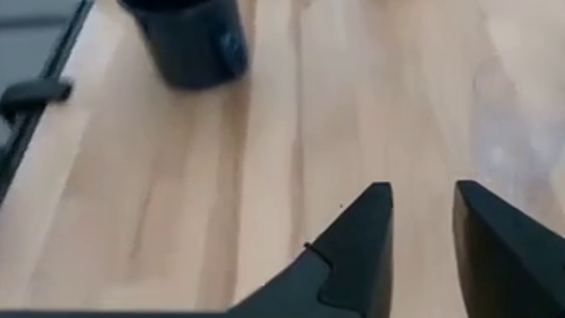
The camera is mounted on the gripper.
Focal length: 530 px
Input: please estimate depth for point x=408, y=255
Measure in inches. Number only.
Output: 14
Input: Say how far point x=515, y=146 is from point x=450, y=12. Measure in inches. Number only.
Output: 7
Input: What distance separates point x=364, y=12 from point x=223, y=4 (inches)? Number only.
Output: 7
Input: Any idea how far point x=43, y=279 is from point x=543, y=247 (inches)? Number only.
Output: 15
Input: Tell me: point x=543, y=247 or point x=450, y=12, which is nearer the camera?
Output: point x=543, y=247
Input: depth from camera for point x=515, y=146
Measure in inches. Number only.
Output: 16
Input: What's the depth of point x=223, y=4 in this frame (inches)? Number only.
Output: 17
Input: Does point x=364, y=12 sit beyond the 10 inches mark from the camera? Write 1 for yes and 0 for no.
Output: 1
